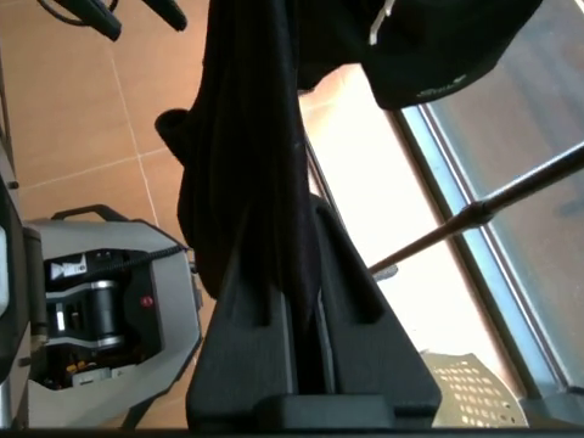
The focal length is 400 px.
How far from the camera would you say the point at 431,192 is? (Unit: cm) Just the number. 138.3
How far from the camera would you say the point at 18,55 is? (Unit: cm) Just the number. 137.7
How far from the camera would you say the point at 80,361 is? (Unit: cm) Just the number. 100.3
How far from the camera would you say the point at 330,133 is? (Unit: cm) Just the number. 140.5
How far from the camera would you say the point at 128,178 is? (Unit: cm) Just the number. 130.1
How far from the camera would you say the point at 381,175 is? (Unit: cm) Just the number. 137.7
